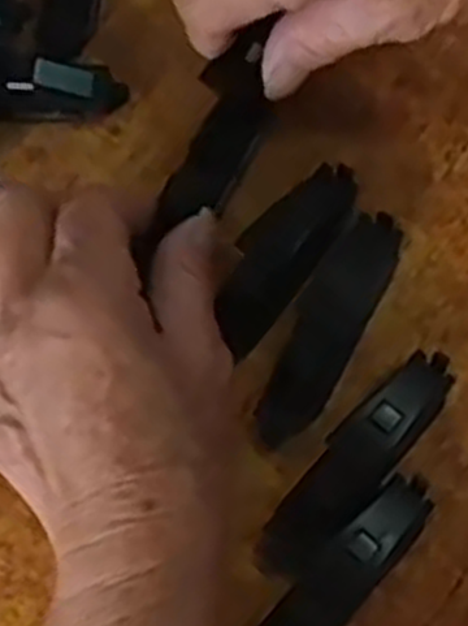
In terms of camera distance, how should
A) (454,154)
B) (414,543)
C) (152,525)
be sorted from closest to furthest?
(152,525) < (414,543) < (454,154)

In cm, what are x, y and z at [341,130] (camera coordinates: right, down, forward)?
(3.8, -6.3, 35.6)

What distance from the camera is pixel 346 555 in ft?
1.049

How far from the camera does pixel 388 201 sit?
0.350 meters

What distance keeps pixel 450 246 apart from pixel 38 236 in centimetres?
13.4

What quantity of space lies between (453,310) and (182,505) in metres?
0.114

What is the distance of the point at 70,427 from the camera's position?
0.290 metres

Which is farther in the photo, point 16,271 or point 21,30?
point 21,30

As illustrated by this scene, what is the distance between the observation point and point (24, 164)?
0.374 m

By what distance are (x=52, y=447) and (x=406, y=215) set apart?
0.467 ft

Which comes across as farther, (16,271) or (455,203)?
(455,203)

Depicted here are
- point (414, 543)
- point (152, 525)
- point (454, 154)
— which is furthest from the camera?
point (454, 154)

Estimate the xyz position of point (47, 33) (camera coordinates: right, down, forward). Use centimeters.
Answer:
(-6.6, -9.9, 37.6)

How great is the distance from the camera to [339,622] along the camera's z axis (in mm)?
313

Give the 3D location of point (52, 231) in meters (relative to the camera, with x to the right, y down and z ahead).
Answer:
(-0.054, -0.024, 0.314)

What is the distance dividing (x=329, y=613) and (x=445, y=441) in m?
0.066

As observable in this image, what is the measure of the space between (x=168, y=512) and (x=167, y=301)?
0.226 ft

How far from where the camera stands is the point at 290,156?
357 millimetres

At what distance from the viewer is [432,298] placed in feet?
1.108

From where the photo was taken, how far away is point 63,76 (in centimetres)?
36.7

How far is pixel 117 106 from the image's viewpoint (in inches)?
14.71

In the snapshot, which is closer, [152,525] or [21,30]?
[152,525]

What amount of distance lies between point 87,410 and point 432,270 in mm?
127
